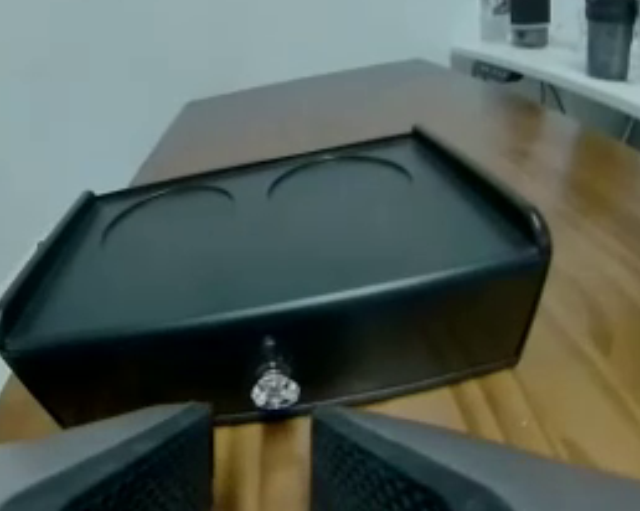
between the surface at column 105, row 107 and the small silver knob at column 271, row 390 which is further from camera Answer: The surface at column 105, row 107 is deeper.
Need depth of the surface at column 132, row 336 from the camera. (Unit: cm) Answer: 13.5 centimeters or so.
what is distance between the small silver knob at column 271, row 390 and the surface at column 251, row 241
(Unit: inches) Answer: That's roughly 2.7 inches.
